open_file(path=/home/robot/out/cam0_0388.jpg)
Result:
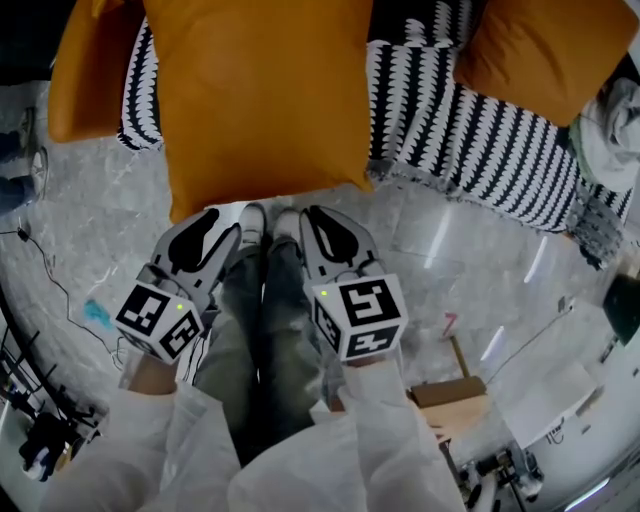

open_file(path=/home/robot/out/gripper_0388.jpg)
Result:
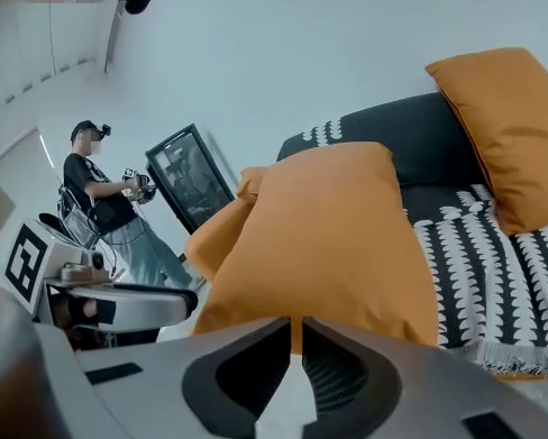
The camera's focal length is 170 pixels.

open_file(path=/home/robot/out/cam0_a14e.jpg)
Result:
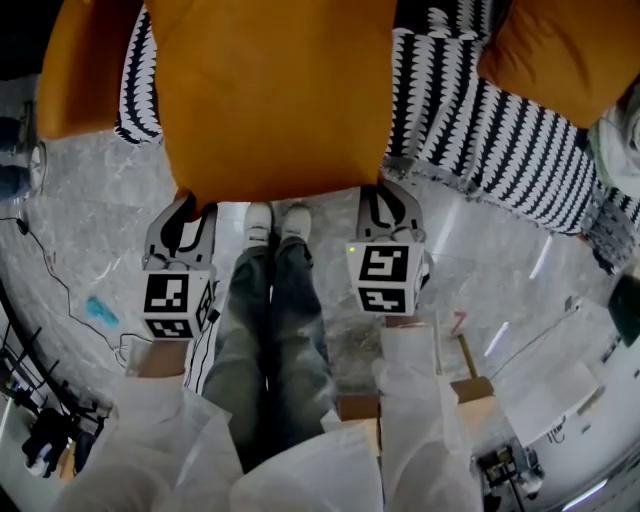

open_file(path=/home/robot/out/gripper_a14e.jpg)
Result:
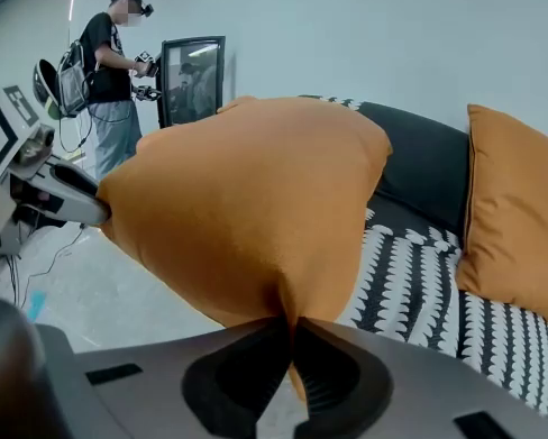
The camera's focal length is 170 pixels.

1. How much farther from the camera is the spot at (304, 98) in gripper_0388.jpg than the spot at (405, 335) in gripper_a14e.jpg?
50.4 centimeters.
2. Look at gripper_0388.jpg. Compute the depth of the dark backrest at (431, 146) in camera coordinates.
39.8 centimeters.
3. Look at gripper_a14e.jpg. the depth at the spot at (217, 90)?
93.9 centimeters.
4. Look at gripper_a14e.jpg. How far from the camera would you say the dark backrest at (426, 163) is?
40.1 centimeters.
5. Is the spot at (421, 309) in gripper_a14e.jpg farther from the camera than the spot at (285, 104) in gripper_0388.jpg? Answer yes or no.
No.
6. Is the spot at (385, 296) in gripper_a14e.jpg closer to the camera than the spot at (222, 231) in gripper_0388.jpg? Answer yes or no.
Yes.
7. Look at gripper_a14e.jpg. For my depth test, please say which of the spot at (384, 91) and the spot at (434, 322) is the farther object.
The spot at (384, 91).
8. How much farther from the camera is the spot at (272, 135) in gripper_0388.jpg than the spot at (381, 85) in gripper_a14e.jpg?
40.3 centimeters.
